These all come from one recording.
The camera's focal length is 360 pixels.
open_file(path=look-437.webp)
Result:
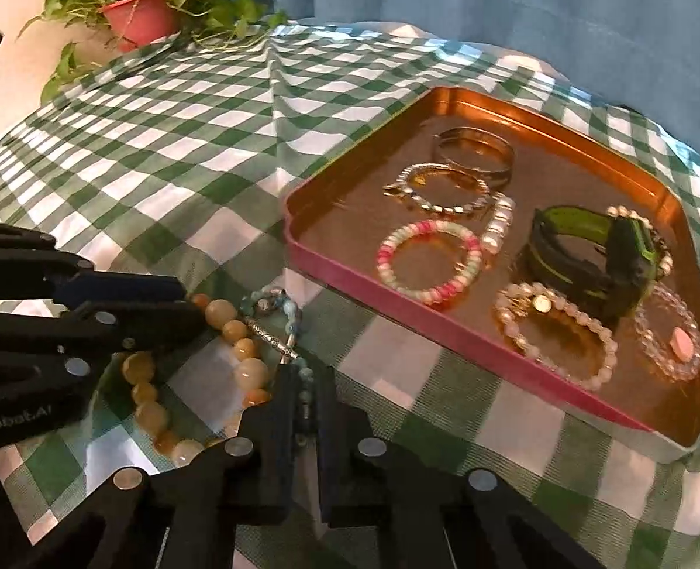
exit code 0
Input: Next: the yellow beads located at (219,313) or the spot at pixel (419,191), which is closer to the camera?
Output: The yellow beads located at (219,313)
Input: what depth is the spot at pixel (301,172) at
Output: 8.3 inches
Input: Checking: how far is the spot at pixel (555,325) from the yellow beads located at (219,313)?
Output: 6.0 inches
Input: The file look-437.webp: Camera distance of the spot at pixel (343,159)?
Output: 8.0 inches
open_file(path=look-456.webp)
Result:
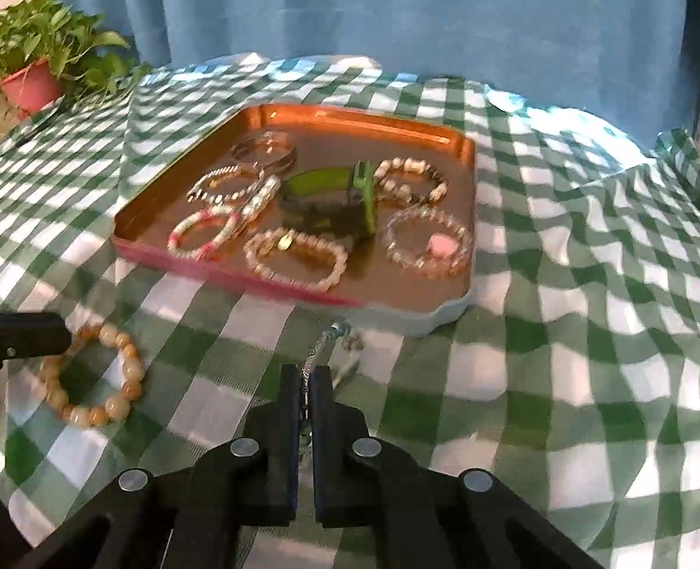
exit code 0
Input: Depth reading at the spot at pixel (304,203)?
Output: 8.6 inches
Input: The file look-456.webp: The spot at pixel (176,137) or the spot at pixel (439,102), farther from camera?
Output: The spot at pixel (439,102)
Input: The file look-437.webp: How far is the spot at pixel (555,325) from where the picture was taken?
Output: 5.9 inches
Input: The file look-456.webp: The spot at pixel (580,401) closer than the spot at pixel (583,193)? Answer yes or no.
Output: Yes
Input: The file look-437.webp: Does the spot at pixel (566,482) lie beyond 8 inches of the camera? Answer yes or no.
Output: No
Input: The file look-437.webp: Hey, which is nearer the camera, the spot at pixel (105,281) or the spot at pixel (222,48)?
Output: The spot at pixel (105,281)
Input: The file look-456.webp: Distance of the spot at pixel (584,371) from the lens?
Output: 6.4 inches
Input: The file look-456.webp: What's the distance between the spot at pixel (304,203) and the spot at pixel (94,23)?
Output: 26.7 inches
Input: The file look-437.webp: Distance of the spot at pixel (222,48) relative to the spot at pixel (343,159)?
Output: 18.4 inches
